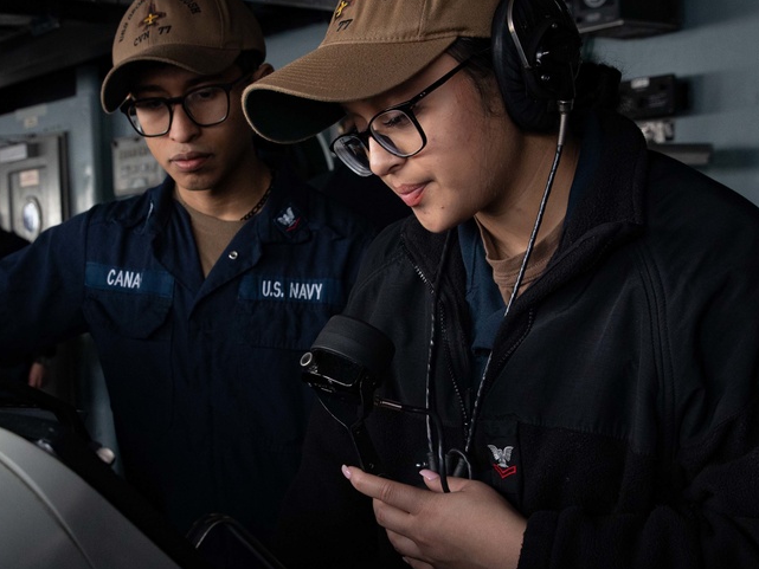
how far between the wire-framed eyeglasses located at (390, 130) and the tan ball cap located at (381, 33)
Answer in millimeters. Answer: Roughly 80 millimeters
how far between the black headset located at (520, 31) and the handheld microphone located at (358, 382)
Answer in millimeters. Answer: Roughly 300 millimeters
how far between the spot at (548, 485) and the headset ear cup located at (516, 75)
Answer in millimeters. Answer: Roughly 317 millimeters
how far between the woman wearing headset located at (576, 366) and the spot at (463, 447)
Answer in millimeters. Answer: Roughly 124 millimeters
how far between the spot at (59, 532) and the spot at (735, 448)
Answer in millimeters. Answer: Roughly 524 millimeters
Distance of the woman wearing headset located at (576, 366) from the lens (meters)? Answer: Roughly 1.23 meters
